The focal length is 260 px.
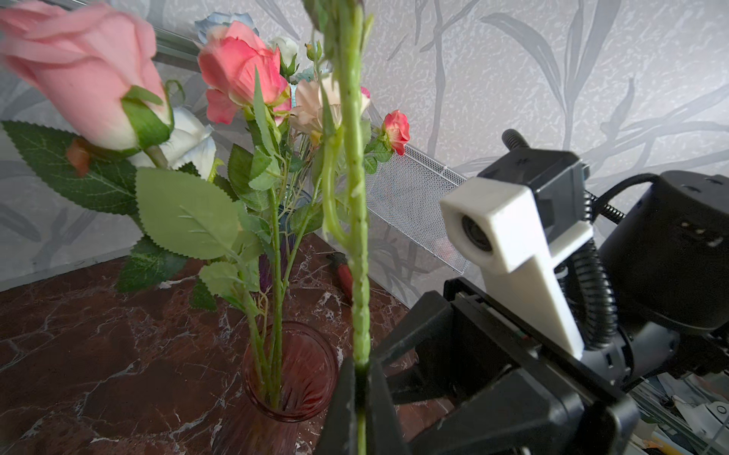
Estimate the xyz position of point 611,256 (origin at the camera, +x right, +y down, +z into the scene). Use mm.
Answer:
(141, 16, 145)

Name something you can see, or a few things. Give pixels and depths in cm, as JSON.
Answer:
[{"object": "pink vase", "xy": [315, 389], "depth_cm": 27.3}]

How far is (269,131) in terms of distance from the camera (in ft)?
0.70

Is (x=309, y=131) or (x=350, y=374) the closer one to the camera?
(x=350, y=374)

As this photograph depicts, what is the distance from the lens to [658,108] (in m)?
0.50

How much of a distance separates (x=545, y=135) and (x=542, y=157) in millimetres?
628

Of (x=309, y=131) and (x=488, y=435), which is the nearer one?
(x=488, y=435)

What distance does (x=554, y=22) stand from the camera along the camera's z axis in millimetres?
539

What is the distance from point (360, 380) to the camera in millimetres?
85

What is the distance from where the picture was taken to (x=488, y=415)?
100 millimetres

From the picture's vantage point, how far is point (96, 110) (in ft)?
0.37

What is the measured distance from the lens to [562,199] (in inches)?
3.77

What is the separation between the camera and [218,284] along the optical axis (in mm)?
173

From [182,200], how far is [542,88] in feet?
2.37

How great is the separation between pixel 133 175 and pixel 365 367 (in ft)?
0.52

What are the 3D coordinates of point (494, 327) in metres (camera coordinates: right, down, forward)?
(0.068, 0.049, 0.132)

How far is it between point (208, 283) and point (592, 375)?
0.664 ft

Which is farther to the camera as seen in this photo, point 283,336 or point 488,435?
point 283,336
